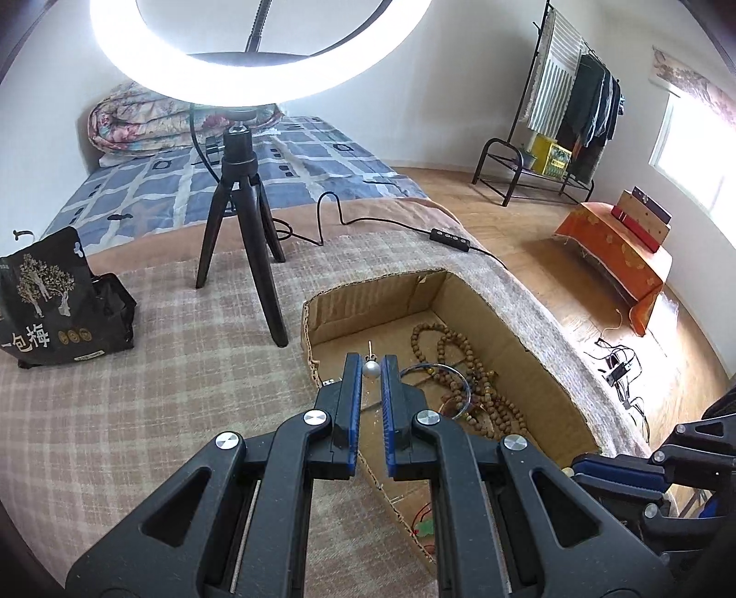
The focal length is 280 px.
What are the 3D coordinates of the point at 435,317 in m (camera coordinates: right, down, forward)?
(0.076, 0.031, 0.319)

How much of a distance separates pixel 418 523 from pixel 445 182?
71.42 inches

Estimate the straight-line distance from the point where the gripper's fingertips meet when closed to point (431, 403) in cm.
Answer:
14.0

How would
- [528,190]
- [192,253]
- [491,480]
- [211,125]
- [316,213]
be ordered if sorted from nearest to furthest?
[491,480]
[192,253]
[316,213]
[211,125]
[528,190]

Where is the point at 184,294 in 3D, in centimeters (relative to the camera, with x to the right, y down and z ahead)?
(-21.8, 0.5, 28.5)

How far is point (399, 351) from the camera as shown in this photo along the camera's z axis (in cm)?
27.6

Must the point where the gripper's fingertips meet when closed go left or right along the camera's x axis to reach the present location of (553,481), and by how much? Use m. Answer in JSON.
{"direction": "right", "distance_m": 0.046}

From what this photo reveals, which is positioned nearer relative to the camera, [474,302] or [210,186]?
[474,302]

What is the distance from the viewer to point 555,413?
200 millimetres

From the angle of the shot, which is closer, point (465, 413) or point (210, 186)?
point (465, 413)

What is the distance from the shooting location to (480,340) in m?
0.274

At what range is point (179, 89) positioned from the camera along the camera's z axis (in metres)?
0.117

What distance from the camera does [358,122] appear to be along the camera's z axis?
4.711 feet

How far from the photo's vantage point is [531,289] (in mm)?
1001

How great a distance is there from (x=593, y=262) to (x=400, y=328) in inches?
60.95

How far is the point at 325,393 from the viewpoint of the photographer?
0.308ft

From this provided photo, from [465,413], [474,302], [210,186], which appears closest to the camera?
[465,413]

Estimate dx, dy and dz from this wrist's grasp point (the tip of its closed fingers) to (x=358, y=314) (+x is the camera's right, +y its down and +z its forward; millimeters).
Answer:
(-10, -11, 145)

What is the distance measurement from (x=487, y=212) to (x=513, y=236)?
227 mm

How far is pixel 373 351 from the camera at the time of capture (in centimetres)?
27.2

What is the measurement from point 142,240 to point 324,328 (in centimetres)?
34.2

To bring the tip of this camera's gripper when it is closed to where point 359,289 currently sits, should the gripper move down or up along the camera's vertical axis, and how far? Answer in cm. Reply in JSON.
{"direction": "up", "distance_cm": 3.5}

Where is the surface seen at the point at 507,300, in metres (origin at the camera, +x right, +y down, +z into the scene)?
(0.198, 0.015, 0.372)

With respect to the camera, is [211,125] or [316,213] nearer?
[316,213]

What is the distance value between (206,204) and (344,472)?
0.552 meters

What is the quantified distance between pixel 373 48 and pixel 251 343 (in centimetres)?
28.8

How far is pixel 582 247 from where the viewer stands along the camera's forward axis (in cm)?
125.2
